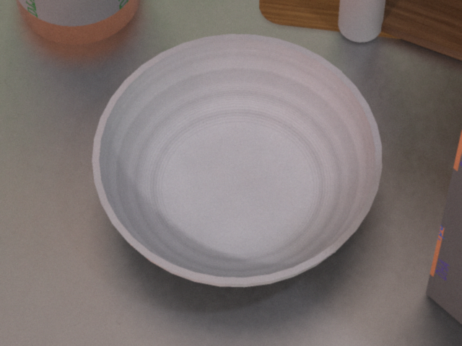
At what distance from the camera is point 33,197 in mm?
693

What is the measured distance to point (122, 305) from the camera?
2.187 ft

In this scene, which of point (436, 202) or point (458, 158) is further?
point (436, 202)

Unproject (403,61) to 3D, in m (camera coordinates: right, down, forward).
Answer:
(0.080, -0.052, 0.726)

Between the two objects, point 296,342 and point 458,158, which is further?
point 296,342

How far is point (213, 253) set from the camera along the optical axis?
673 millimetres

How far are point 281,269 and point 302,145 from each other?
6.9cm

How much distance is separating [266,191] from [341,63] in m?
0.078

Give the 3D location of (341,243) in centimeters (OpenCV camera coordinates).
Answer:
(4.5, 2.9, 64.3)

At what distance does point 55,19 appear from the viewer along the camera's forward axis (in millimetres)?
717

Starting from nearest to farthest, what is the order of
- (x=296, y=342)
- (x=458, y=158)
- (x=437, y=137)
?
(x=458, y=158), (x=296, y=342), (x=437, y=137)

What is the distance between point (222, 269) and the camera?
66.2 centimetres

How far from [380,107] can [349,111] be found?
0.034 m

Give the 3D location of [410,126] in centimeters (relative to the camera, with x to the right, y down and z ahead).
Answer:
(8.1, -2.1, 70.9)

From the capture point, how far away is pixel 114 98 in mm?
679

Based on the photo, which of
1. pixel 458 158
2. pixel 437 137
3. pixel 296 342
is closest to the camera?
pixel 458 158

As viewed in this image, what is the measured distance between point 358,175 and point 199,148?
7.5 centimetres

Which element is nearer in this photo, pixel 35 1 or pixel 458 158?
pixel 458 158

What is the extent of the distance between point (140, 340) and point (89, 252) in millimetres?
48

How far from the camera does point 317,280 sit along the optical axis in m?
0.671

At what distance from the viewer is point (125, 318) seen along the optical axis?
0.664 m

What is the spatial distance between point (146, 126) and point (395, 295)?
133mm

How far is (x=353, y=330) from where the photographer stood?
0.659 m
